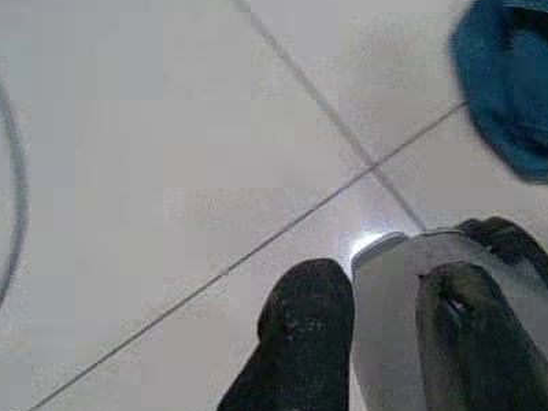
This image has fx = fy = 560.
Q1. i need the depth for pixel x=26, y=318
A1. approximately 0.664 metres

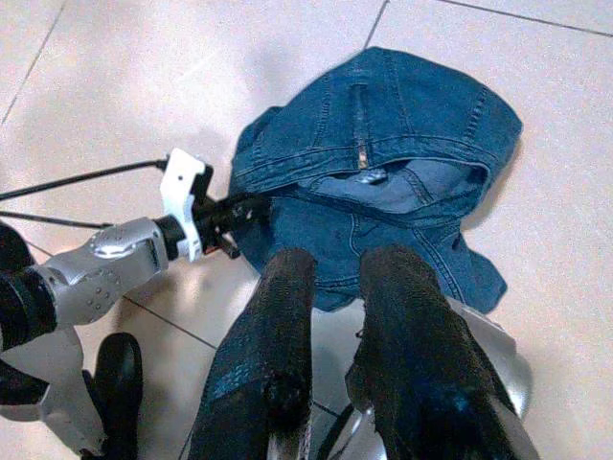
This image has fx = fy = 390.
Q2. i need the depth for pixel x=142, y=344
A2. approximately 0.544 metres

